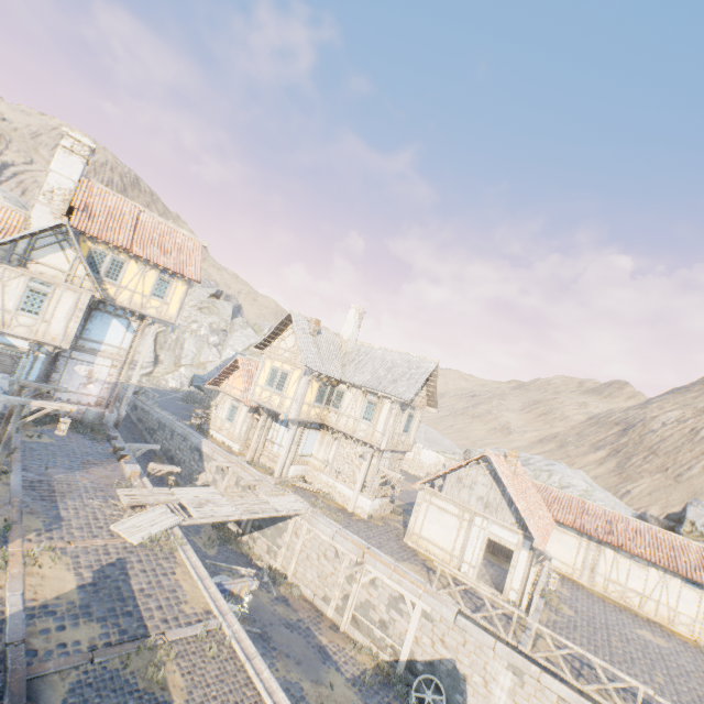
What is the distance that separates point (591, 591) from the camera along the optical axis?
20.5 metres

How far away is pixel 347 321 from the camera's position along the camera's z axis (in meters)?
25.2

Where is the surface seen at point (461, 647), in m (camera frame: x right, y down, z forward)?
(4.03, 10.87, 12.95)

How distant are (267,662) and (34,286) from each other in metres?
19.3

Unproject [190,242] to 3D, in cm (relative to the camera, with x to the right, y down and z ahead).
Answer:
(-1069, -726, 2334)

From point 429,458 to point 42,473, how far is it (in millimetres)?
32424

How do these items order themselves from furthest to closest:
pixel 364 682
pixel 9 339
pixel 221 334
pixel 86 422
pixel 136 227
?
pixel 221 334 → pixel 136 227 → pixel 86 422 → pixel 9 339 → pixel 364 682

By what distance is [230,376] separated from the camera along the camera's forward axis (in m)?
26.8

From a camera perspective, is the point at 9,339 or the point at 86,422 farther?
the point at 86,422

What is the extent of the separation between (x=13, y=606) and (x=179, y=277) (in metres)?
17.6

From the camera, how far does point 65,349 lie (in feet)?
59.9

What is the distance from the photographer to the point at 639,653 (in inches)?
588

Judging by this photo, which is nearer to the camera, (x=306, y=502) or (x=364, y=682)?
(x=364, y=682)

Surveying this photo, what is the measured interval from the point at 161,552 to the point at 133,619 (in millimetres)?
2868

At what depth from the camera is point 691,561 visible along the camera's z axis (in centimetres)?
1955

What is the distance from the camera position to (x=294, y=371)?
829 inches

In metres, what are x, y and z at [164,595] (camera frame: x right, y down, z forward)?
(-4.96, 6.45, 9.31)

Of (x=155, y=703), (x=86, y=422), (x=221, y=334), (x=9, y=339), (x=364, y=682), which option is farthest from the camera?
(x=221, y=334)

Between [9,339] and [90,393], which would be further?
[90,393]

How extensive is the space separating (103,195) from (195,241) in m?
5.34

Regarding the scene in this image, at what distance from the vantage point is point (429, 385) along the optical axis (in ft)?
75.2

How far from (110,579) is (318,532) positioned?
9.65 m

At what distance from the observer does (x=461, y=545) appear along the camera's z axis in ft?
55.9
